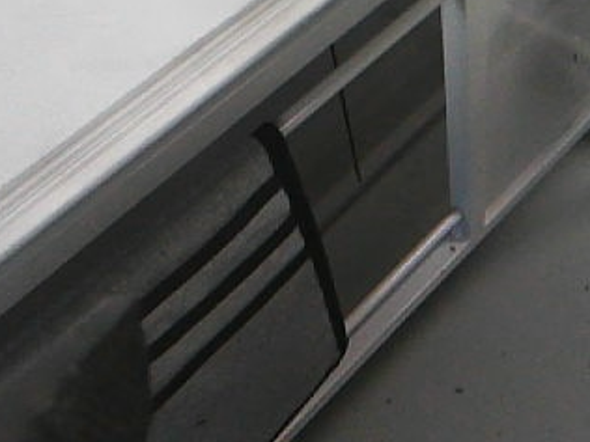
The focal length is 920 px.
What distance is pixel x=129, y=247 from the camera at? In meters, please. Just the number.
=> 0.420
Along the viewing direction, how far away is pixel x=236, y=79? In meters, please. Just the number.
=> 0.341
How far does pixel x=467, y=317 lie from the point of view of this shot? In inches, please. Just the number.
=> 45.5
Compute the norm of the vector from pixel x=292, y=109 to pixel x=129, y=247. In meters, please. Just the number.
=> 0.100
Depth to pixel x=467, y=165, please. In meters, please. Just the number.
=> 0.643
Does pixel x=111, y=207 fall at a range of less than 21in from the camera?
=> Yes.
